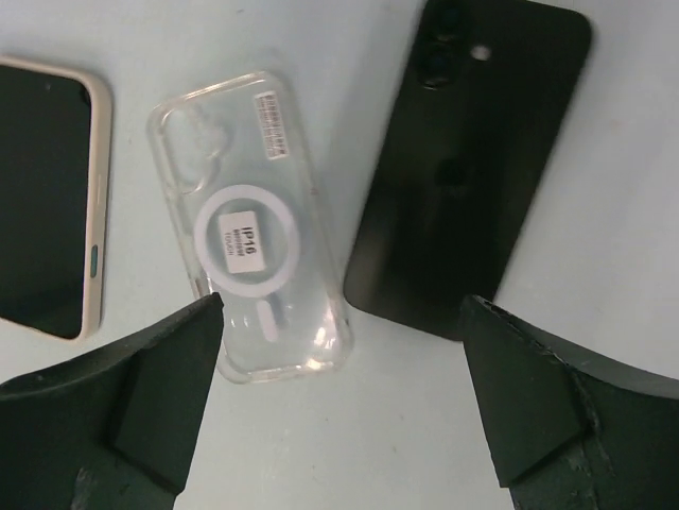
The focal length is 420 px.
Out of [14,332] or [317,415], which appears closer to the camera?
[317,415]

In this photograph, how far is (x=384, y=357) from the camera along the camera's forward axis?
21.4 cm

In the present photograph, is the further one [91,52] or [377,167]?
[91,52]

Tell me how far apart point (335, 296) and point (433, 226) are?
0.197 ft

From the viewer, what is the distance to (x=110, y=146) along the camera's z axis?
0.724ft

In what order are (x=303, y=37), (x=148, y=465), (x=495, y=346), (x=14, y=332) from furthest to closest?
(x=14, y=332)
(x=303, y=37)
(x=495, y=346)
(x=148, y=465)

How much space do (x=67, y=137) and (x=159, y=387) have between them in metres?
0.176

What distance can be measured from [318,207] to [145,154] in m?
0.098

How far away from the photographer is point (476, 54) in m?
0.171

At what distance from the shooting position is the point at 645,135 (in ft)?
0.555

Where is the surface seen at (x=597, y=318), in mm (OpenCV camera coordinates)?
(116, 28, 188)

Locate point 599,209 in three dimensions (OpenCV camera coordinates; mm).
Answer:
(111, -21, 179)

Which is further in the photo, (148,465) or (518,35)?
(518,35)

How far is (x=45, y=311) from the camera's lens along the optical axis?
239mm

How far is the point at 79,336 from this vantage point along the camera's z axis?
23.7 cm

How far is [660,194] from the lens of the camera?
0.172 metres

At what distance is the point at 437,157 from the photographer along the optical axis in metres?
0.183

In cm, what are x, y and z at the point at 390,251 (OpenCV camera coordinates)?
(2.2, -0.3, 19.7)

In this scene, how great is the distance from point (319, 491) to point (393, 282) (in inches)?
5.37

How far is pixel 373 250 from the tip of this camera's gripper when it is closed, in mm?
56

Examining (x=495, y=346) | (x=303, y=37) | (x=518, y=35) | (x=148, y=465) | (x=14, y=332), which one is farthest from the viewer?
(x=14, y=332)

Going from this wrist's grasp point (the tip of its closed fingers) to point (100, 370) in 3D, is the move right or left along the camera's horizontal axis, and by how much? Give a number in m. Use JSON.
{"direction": "left", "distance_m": 0.048}

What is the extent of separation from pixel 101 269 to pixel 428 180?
0.616 feet

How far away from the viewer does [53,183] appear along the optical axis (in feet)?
0.720

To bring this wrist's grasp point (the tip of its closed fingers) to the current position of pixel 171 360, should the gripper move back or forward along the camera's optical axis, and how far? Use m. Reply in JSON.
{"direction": "back", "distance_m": 0.042}

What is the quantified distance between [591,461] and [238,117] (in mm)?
191

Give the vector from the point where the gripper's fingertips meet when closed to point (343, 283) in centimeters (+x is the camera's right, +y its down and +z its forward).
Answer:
(0.1, -0.4, 5.7)
